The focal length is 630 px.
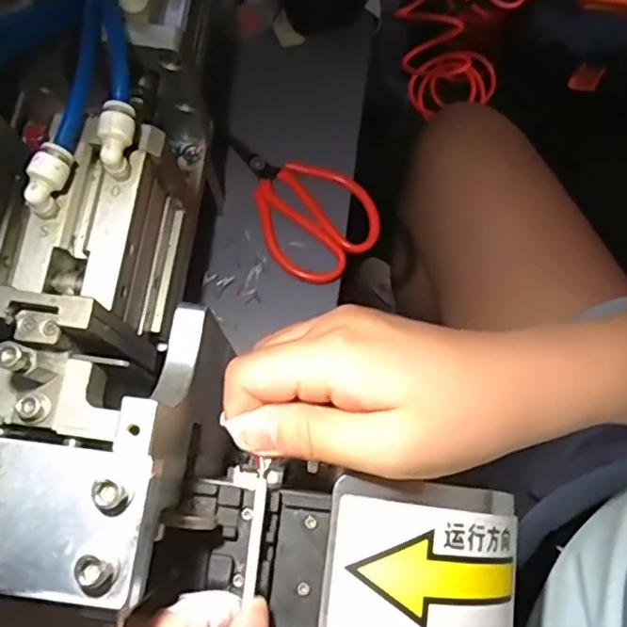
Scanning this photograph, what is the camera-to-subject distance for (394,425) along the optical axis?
215 millimetres

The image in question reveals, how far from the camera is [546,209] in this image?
1.726ft

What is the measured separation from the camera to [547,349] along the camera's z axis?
0.238m

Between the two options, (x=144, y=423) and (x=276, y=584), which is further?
(x=276, y=584)

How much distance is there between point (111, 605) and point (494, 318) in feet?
1.516

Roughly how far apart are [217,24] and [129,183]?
244mm

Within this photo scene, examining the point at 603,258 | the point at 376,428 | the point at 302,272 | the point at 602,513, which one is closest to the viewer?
the point at 376,428

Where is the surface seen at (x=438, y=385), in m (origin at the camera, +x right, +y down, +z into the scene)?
(0.044, 0.025, 0.220)

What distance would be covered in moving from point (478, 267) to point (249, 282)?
0.241 metres

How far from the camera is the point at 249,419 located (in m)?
0.236

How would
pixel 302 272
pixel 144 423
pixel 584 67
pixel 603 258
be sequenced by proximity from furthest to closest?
pixel 584 67
pixel 603 258
pixel 302 272
pixel 144 423

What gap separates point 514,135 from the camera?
1.829ft

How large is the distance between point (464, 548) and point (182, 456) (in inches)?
4.55

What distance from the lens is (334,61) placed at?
46.2 cm

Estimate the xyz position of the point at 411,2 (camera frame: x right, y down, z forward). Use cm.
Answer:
(15.7, -49.5, 99.8)

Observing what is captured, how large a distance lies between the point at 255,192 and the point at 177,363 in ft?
0.705

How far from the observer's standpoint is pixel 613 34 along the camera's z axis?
3.516 feet

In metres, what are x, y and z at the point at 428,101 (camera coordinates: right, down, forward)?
(0.212, -0.390, 1.152)

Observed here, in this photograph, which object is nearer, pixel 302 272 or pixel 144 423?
pixel 144 423

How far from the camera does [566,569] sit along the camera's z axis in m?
0.328

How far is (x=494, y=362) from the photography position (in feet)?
0.759

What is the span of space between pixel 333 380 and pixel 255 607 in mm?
87

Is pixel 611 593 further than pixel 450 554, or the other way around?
pixel 611 593
